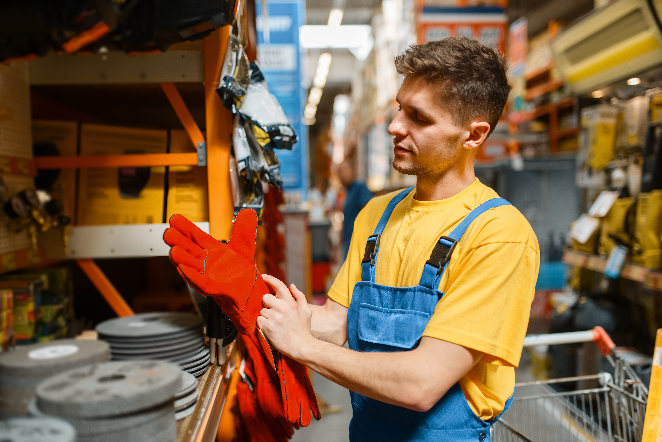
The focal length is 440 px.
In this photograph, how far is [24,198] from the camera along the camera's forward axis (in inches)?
63.9

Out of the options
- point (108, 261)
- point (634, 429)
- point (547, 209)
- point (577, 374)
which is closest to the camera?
point (634, 429)

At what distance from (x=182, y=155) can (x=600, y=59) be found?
3.52 meters

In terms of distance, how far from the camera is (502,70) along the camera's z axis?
4.40 feet

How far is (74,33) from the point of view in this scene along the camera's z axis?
833mm

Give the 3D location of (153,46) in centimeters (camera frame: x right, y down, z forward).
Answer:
(-42, -41, 104)

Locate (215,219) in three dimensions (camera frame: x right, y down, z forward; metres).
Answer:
(-0.43, -0.01, 1.65)

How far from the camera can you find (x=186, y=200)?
1824mm

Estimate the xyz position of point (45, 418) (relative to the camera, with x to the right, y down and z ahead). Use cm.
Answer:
(-46, 32, 72)

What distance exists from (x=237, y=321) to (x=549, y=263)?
464cm

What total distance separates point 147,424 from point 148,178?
1320 millimetres

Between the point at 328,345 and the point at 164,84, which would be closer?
the point at 328,345

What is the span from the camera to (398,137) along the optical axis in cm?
137

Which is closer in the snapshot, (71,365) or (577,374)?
(71,365)

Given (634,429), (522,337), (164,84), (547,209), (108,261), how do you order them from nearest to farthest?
1. (522,337)
2. (164,84)
3. (634,429)
4. (108,261)
5. (547,209)

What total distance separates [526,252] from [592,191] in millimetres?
3444

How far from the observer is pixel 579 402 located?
10.8 ft

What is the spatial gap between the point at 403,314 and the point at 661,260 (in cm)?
229

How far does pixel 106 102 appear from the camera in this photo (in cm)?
204

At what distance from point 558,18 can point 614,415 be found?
34.6 ft

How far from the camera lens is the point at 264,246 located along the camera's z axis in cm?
306

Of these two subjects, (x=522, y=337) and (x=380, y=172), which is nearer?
(x=522, y=337)

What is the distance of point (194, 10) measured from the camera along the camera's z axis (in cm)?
108
